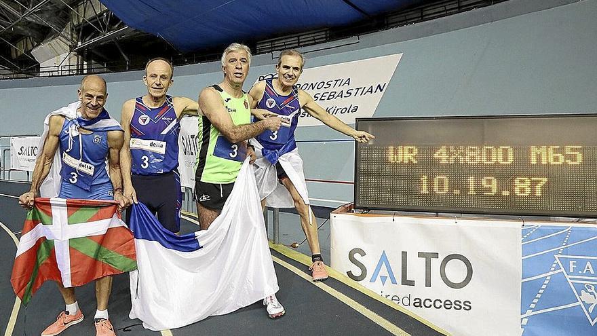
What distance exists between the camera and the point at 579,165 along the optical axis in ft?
7.20

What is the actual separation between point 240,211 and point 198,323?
666 millimetres

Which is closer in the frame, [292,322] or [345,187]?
[292,322]

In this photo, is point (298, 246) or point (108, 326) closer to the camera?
point (108, 326)

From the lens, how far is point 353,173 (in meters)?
6.80

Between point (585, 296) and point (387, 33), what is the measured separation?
5.65 m

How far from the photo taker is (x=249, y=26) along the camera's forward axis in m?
9.27

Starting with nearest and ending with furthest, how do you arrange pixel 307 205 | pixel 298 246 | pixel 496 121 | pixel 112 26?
pixel 496 121, pixel 307 205, pixel 298 246, pixel 112 26

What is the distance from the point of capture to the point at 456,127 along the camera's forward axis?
2.40 meters

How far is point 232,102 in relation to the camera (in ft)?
7.21

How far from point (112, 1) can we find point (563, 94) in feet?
30.8

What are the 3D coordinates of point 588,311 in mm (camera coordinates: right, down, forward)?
(1711, 844, 2178)

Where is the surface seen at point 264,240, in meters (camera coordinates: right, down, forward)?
(-0.21, 0.44, 2.25)

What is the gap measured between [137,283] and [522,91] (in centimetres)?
552

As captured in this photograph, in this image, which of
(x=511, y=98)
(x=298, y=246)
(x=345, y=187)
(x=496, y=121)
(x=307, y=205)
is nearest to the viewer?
(x=496, y=121)

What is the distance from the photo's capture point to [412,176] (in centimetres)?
248

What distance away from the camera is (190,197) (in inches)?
241

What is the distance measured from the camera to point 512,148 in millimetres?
2309

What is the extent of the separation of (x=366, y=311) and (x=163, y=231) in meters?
1.29

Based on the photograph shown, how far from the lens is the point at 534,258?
7.46 ft

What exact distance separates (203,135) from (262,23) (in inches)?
297

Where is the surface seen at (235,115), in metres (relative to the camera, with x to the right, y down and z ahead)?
(-0.38, -0.31, 2.19)
